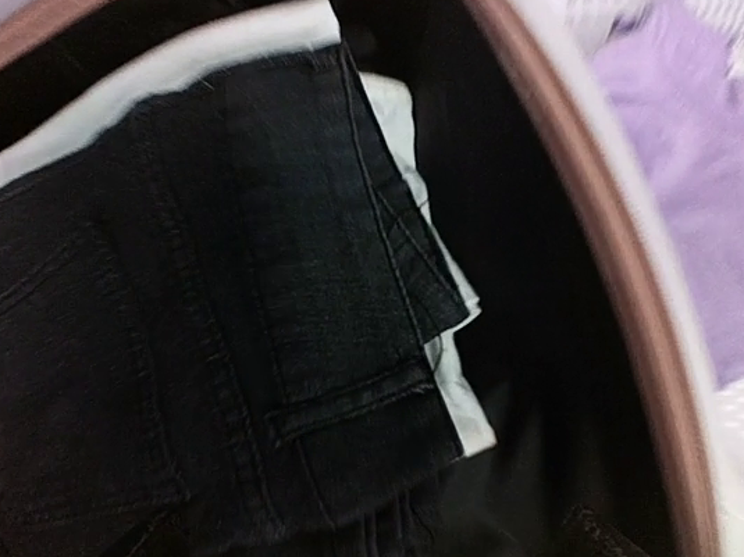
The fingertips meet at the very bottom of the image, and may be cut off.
How far does the arm still need to advance before the fingertips are even with the white garment at column 127, row 86 in mm? A rough figure will do.
152
For alignment with the white garment at column 127, row 86, would you move the gripper left or right?
left
